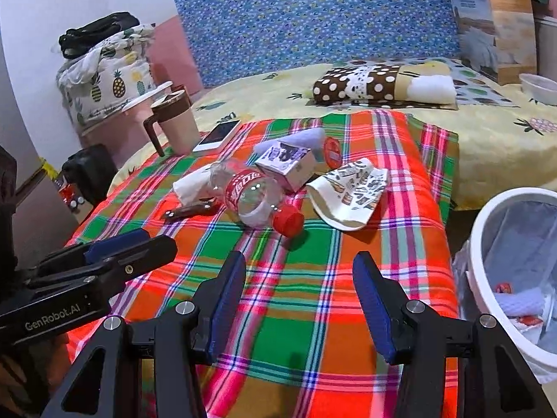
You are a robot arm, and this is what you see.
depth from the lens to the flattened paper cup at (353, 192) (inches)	11
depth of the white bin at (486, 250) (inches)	11
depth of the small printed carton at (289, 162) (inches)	13
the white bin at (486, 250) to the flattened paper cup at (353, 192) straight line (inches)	8
